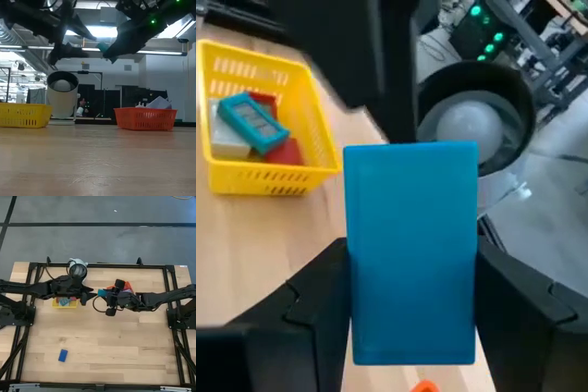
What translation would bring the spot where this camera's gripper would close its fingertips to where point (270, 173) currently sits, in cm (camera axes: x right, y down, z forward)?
(-10.8, -3.6, 18.0)

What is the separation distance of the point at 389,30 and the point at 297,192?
247 mm

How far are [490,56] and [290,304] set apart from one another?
3.62 m

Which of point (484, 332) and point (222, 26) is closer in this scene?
point (484, 332)

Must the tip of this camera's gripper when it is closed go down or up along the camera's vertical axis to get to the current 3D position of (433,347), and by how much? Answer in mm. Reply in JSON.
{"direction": "down", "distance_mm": 24}

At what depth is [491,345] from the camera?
8.6cm

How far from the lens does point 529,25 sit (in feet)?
10.12

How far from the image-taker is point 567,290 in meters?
0.07

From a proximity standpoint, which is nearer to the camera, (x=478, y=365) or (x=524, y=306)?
(x=524, y=306)

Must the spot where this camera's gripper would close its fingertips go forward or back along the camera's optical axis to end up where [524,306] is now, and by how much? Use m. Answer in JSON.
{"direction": "back", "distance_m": 0.040}

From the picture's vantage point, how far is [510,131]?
0.30m

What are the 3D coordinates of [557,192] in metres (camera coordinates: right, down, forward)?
(1.248, -0.029, 2.695)

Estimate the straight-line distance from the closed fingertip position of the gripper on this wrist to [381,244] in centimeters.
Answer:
1.7

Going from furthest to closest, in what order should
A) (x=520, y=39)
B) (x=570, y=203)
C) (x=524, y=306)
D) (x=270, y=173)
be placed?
(x=520, y=39)
(x=570, y=203)
(x=270, y=173)
(x=524, y=306)

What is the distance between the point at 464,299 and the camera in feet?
0.32

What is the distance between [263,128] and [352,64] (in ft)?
0.89

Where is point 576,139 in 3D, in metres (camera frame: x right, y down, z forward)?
(1.874, -0.571, 3.639)

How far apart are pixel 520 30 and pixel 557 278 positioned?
219.8 cm

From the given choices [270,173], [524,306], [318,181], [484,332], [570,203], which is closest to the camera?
[524,306]

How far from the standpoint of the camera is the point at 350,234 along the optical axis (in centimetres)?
9.6

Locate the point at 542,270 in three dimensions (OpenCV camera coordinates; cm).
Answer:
(83.2, 41.2, 197.8)

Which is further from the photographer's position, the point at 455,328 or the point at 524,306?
the point at 455,328

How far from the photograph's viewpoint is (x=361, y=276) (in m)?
0.10

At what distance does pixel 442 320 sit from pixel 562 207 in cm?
276.8

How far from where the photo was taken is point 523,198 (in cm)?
34.4

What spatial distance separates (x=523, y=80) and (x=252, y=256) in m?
0.26

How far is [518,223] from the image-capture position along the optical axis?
2.15m
